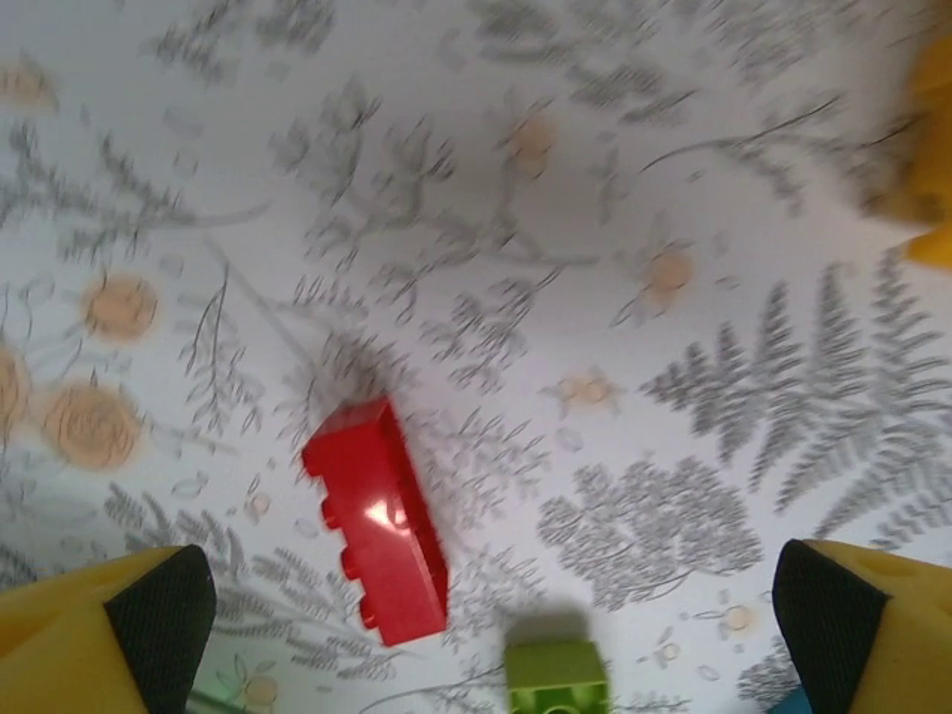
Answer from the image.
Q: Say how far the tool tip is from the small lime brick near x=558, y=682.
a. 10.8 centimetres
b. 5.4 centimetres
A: a. 10.8 centimetres
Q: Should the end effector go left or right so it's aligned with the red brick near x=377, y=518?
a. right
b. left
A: b. left
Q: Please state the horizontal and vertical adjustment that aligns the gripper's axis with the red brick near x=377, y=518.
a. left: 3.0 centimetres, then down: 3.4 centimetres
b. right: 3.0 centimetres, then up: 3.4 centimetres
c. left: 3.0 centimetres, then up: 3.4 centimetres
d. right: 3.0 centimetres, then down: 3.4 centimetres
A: a. left: 3.0 centimetres, then down: 3.4 centimetres
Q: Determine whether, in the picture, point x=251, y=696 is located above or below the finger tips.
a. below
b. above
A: a. below
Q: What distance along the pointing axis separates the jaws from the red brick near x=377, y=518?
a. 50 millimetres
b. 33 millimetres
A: a. 50 millimetres
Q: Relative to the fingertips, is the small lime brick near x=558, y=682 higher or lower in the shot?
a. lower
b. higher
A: a. lower
